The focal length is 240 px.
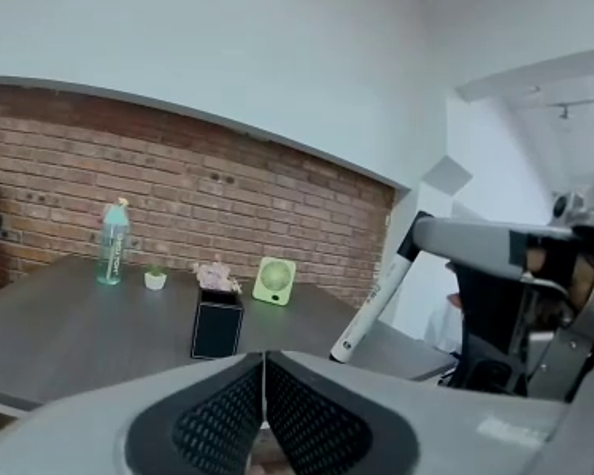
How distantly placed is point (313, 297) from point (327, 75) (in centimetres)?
111.2

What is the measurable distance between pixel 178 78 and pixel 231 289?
2.828ft

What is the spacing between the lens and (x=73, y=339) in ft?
1.069

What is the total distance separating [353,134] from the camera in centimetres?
120.2

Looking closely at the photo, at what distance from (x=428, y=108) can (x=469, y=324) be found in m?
1.670

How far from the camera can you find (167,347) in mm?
426

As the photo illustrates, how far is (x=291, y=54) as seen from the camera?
39.15 inches

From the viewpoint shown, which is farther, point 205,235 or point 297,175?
point 297,175

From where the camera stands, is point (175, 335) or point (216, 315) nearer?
point (216, 315)

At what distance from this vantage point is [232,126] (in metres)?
0.982

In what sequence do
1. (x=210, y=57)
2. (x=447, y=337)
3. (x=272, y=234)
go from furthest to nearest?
(x=447, y=337)
(x=272, y=234)
(x=210, y=57)

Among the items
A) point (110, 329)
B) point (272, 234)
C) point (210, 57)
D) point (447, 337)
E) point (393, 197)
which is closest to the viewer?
point (110, 329)

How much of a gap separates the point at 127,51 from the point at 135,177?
530 millimetres

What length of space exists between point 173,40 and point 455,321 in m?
2.635

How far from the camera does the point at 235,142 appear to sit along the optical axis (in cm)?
106.0

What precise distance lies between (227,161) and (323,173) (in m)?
0.527

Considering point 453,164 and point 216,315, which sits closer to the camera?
point 216,315

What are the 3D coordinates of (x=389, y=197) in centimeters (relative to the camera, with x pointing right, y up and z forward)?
(62.6, 26.5, 156.5)

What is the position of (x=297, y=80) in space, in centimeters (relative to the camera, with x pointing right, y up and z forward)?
(1.6, 75.0, 102.4)

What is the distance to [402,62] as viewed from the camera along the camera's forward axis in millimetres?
1361

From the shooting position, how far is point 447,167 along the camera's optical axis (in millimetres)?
1360

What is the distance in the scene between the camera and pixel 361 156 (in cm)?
123.8

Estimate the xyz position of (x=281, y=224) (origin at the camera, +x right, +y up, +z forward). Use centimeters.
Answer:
(-7.6, 6.5, 121.8)
